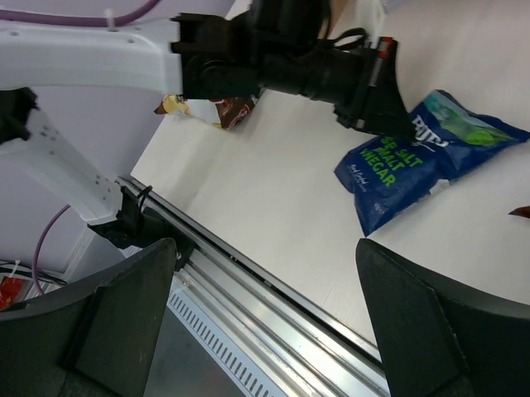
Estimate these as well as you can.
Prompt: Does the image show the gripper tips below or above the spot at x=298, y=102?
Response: below

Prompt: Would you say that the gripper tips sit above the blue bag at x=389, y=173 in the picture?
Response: no

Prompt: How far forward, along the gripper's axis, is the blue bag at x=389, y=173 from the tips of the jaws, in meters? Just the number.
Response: 0.193

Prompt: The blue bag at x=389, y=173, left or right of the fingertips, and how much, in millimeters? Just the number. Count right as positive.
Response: 147

